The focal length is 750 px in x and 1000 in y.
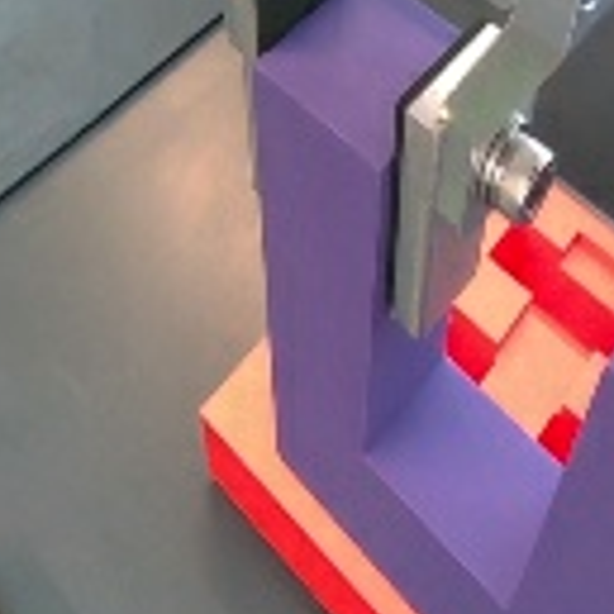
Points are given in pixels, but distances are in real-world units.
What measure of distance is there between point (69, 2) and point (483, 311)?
13.26 inches

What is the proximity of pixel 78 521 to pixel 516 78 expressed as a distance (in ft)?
1.166

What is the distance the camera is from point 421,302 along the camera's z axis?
128 millimetres

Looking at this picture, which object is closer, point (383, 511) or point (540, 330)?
point (383, 511)

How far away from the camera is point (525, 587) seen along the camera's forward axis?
0.137 metres

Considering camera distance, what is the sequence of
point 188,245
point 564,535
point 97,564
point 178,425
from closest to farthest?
point 564,535 < point 97,564 < point 178,425 < point 188,245

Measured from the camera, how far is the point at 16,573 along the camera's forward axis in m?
0.391

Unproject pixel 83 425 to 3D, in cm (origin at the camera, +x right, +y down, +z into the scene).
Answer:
(-13.0, 5.2, 43.2)

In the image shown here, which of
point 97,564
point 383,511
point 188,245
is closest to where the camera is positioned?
point 383,511

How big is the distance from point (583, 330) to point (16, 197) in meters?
0.377

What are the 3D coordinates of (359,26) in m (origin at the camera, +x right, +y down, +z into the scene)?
(0.009, -0.036, 0.130)

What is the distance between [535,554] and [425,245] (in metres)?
0.047

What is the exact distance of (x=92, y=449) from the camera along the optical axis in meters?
0.426

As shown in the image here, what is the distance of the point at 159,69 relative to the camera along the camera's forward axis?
57.5 centimetres

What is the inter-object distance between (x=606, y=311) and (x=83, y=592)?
317mm

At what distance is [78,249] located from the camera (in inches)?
19.43

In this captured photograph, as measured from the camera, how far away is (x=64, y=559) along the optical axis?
39.5 cm

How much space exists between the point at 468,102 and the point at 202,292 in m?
0.384

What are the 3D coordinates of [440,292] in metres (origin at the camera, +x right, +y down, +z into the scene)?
(0.023, -0.002, 0.131)

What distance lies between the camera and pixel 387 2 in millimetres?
133

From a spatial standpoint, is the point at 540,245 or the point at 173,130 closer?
the point at 540,245

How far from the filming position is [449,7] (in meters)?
0.536
